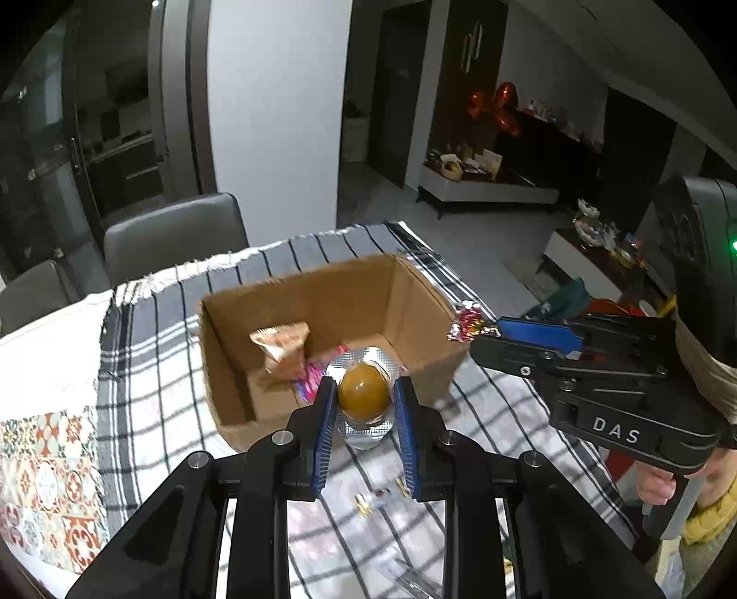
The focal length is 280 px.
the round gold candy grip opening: 23mm.
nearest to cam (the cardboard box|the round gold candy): The round gold candy.
